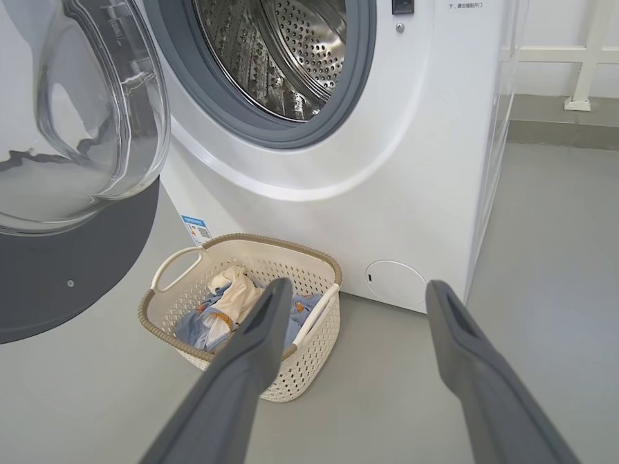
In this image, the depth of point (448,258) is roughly 17.0 inches.
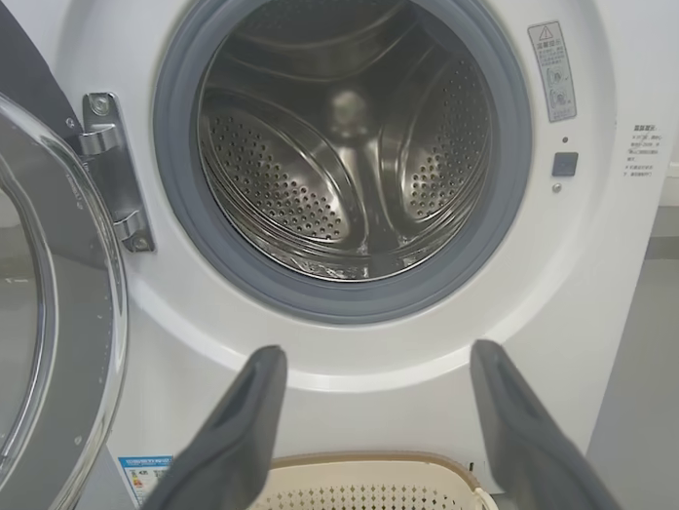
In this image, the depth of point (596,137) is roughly 16.4 inches.
